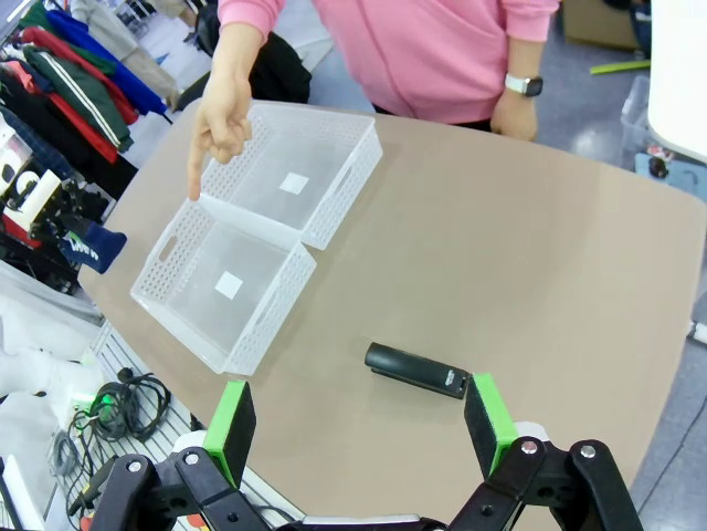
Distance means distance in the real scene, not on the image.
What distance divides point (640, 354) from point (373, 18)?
0.613 metres

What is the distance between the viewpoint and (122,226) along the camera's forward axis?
2.894ft

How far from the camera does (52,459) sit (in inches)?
33.28

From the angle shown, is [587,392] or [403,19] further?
[403,19]

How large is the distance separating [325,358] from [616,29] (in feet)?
7.008

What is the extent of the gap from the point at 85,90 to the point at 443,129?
1627 mm

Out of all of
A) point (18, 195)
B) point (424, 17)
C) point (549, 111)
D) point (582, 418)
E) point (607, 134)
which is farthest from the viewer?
point (549, 111)

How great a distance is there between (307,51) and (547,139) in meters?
1.838

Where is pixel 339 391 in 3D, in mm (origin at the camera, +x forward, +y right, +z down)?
(497, -18, 150)

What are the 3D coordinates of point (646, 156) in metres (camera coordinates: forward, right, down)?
(0.900, 0.841, -0.334)

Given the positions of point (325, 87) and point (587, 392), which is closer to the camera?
point (587, 392)

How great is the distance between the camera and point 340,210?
591mm

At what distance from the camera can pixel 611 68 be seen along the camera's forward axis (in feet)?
5.009

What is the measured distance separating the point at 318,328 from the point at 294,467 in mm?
192

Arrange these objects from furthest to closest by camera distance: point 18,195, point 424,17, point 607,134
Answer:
point 607,134 > point 424,17 > point 18,195

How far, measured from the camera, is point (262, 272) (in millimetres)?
625

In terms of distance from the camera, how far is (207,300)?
652 mm

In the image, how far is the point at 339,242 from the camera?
0.593 m

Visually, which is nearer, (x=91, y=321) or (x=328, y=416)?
(x=328, y=416)

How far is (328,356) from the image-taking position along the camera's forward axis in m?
0.523

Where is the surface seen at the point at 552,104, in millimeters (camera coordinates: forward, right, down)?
(1608, 933, -789)

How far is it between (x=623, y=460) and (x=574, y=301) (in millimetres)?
196

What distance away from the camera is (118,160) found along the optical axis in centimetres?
174.7
